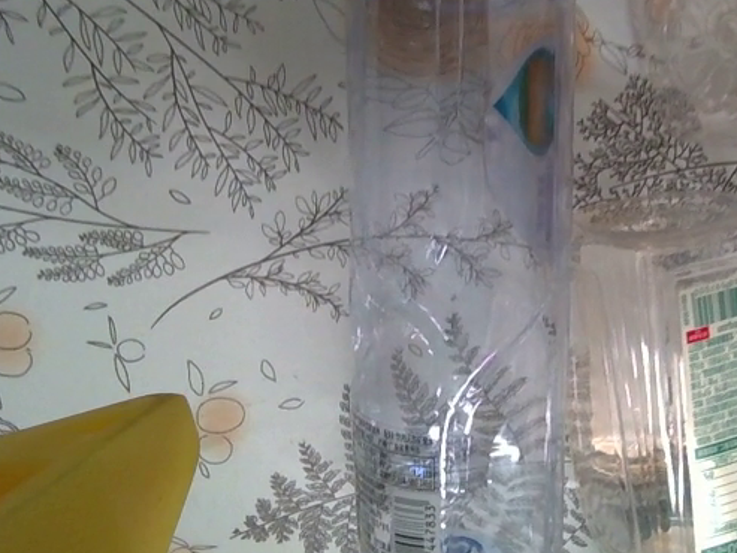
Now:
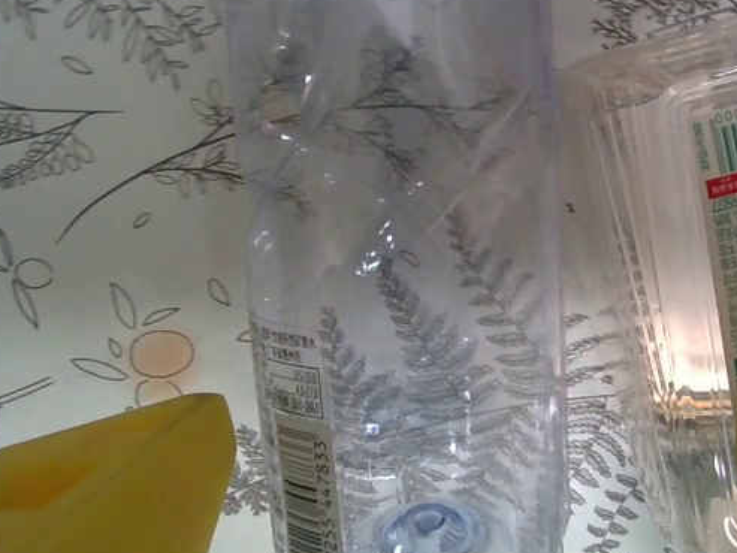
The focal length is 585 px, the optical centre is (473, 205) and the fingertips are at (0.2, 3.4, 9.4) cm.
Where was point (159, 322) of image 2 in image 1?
[221, 391]
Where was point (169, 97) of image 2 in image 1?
[246, 223]
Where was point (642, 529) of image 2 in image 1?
out of view
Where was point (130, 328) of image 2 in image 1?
[199, 395]
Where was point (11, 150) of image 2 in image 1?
[124, 257]
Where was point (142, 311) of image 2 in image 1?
[209, 382]
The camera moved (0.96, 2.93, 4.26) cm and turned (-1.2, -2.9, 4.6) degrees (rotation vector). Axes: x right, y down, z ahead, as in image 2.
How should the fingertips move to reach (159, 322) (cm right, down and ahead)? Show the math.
Match in image 1: (221, 391)
Lens distortion: small
Without the rotation = (221, 391) rotated by (1.2, 2.9, -4.6) degrees = (272, 392)
Disparity in x = 272 - 159 = 113 px
Pixels from centre = 272 - 473 = -201 px
Depth = (focal length · move right - pixels from centre · move ahead) / disparity = (585 · 0.96 - (-201) · 4.26) / 113 = (561.6 - (-856.26)) / 113 = 1417.86 / 113 = 12.5 cm
Right of the camera = (x - centre x) · depth / focal length = (159 - 473) · 12.5 / 585 = -6.7 cm
Down from the camera = (y - centre y) · depth / focal length = (322 - 205) · 12.5 / 585 = 2.5 cm
From the fingertips = (right, down, depth) - fingertips = (-6.7, 2.5, 12.5) - (0.2, 3.4, 9.4) = (-6.9, -0.9, 3.1) cm
Would the fingertips close on that exact spot? no
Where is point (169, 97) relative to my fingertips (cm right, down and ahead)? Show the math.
Match in image 1: (246, 223)
Lens distortion: small
Without the rotation = (246, 223) rotated by (1.2, 2.9, -4.6) degrees = (281, 227)
Disparity in y = 227 - 97 = 130 px
Pixels from centre = 227 - 205 = 22 px
Depth = (focal length · move down - pixels from centre · move ahead) / disparity = (585 · 2.93 - 22 · 4.26) / 130 = (1714.05 - 93.72) / 130 = 1620.33 / 130 = 12.5 cm
Right of the camera = (x - centre x) · depth / focal length = (169 - 473) · 12.5 / 585 = -6.5 cm
Down from the camera = (y - centre y) · depth / focal length = (97 - 205) · 12.5 / 585 = -2.3 cm
From the fingertips = (right, down, depth) - fingertips = (-6.5, -2.3, 12.5) - (0.2, 3.4, 9.4) = (-6.7, -5.7, 3.1) cm
Would the fingertips close on that exact spot? no
